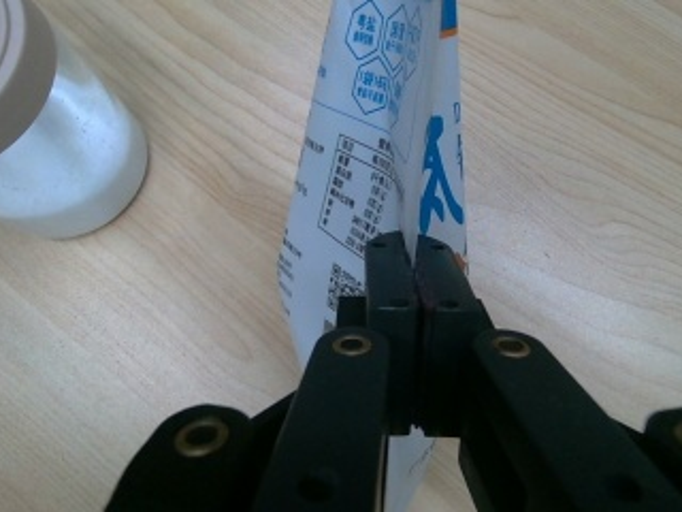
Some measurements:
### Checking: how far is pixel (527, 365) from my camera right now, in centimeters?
6.8

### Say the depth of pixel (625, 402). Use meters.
0.200

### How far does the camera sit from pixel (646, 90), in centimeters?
23.3

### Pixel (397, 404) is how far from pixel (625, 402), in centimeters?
17.1

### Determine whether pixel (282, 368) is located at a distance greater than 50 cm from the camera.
No.

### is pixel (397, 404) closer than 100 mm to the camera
Yes.

